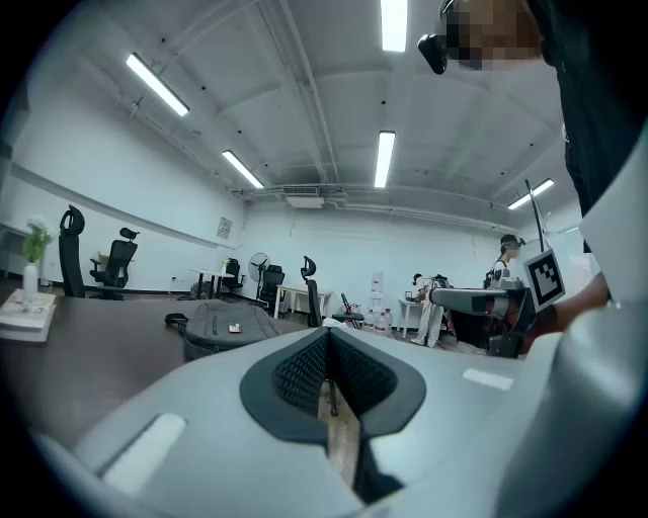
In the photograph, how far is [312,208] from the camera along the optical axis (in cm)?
413.8

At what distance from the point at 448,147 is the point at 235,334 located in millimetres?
3651

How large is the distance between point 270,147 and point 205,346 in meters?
3.445

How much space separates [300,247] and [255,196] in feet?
7.580

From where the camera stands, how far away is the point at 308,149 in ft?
8.641

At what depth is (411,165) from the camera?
263.6 centimetres

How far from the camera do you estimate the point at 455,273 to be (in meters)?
3.139

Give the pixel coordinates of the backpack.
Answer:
(225, 326)

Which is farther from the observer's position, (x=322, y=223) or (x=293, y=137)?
(x=322, y=223)

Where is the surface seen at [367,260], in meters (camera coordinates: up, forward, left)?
(-0.128, 3.617, -0.998)

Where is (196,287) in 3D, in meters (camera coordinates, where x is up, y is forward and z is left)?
(-0.778, 2.958, 3.064)

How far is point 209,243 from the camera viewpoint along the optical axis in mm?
3410

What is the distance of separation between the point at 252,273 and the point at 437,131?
5059mm

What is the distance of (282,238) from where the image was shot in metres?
4.126

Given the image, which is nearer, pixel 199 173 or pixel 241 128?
pixel 241 128

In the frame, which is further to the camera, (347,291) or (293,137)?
(347,291)

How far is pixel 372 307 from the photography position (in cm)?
319.0

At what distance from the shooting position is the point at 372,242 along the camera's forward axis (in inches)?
145.00
